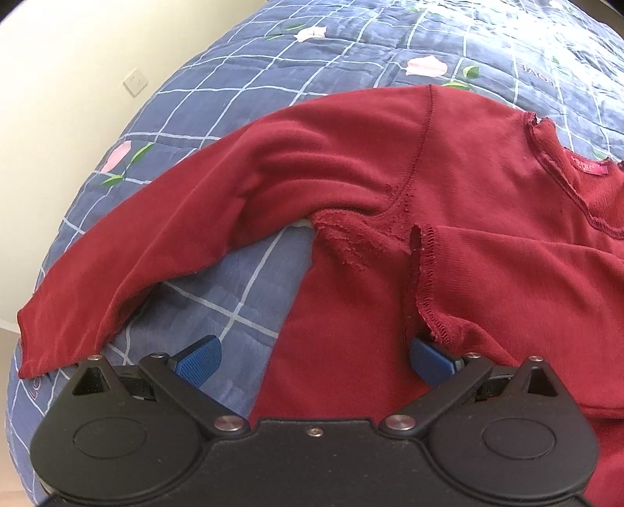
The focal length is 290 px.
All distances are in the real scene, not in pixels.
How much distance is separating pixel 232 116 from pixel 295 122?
96 millimetres

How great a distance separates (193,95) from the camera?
28.1 centimetres

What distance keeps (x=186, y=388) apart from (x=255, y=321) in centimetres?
10.8

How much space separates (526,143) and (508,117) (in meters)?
0.036

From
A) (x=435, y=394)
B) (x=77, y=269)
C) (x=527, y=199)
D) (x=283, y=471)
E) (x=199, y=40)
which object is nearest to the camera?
(x=283, y=471)

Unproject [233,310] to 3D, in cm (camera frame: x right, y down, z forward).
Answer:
(-5.5, 2.7, 18.5)

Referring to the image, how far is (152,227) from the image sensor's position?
0.620 feet

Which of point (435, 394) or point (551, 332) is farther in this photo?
point (551, 332)

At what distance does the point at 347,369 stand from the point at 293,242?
0.286ft

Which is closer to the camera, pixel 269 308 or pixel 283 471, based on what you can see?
pixel 283 471

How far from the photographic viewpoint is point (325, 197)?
0.174m

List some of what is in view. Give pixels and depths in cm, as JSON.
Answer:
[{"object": "red sweater", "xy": [449, 187], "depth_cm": 18.0}, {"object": "blue checked quilt", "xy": [242, 280], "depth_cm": 19.1}]

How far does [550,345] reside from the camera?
0.417 ft

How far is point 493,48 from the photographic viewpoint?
0.856 ft

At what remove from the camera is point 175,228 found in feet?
0.519

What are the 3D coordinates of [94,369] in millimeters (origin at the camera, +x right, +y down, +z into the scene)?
(-75, 34, 73)

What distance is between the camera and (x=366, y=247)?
16.5 cm

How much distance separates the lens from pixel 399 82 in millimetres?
241
